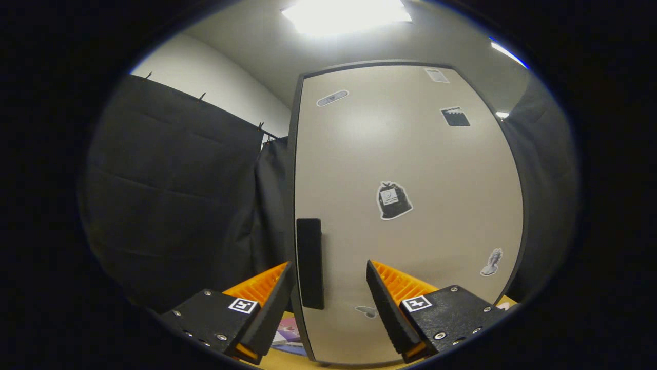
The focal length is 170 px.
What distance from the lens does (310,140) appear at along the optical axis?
26.7 cm

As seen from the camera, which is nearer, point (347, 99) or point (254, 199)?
point (347, 99)

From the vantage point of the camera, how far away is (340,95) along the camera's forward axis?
268 mm

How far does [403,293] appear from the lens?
0.258ft

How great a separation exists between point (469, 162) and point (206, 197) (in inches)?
45.41

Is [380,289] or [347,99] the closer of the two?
[380,289]

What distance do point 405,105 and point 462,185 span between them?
16.8 cm

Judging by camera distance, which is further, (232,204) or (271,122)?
(271,122)

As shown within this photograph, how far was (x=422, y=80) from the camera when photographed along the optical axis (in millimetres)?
217

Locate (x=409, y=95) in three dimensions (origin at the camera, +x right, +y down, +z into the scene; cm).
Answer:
(14.0, -18.5, 22.0)

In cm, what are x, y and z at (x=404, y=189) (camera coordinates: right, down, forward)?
(9.5, 0.1, 19.5)

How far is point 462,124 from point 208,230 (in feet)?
3.787

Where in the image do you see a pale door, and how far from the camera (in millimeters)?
(405, 206), 190 millimeters

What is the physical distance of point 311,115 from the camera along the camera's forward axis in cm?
28.0

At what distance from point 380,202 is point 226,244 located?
1010 mm

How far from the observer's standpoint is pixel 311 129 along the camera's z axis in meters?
0.272

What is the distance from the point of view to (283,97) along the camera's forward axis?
1.993 m

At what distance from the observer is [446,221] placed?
0.164 meters
